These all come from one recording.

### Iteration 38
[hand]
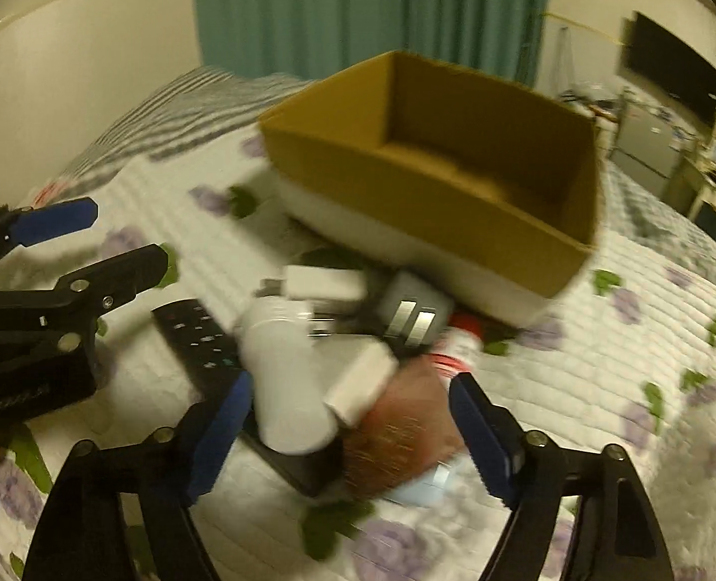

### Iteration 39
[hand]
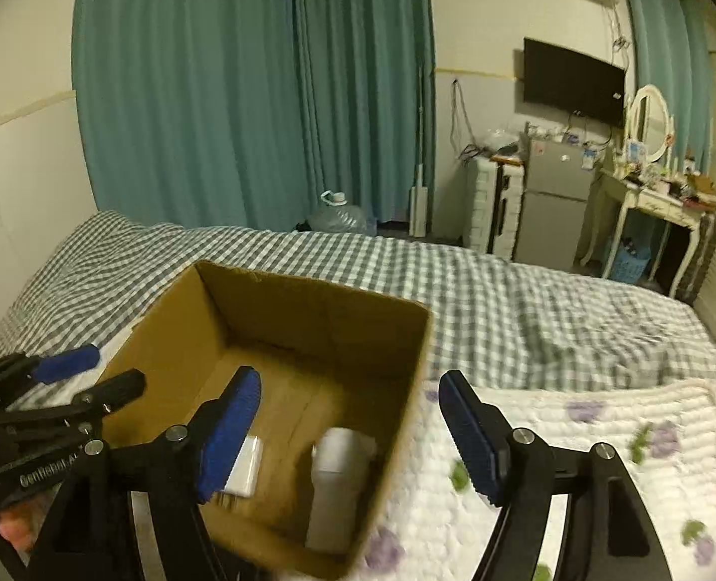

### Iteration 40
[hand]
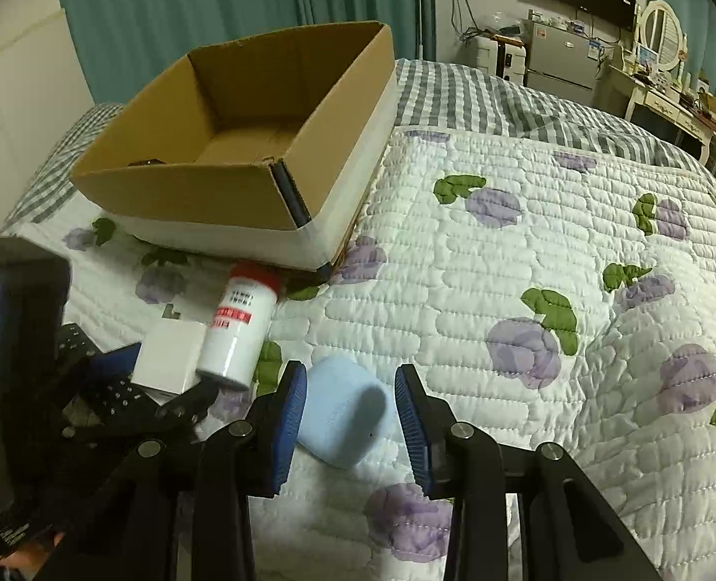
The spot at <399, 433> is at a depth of 142 millimeters.
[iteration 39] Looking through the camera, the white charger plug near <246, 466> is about 211 millimeters away.
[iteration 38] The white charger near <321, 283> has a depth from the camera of 197 millimeters.
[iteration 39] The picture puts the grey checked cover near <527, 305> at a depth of 344 millimeters.
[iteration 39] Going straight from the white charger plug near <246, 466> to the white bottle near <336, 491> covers 79 millimeters.
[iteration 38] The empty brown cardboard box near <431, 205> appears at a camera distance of 149 millimeters.
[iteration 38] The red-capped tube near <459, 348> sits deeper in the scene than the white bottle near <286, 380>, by 49 millimeters.
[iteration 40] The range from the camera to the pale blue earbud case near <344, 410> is 144 millimeters.
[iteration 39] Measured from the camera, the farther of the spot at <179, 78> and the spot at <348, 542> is the spot at <179, 78>.
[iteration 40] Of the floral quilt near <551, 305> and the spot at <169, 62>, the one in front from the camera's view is the floral quilt near <551, 305>.
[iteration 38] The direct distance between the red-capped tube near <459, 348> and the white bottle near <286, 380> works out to 107 millimeters.
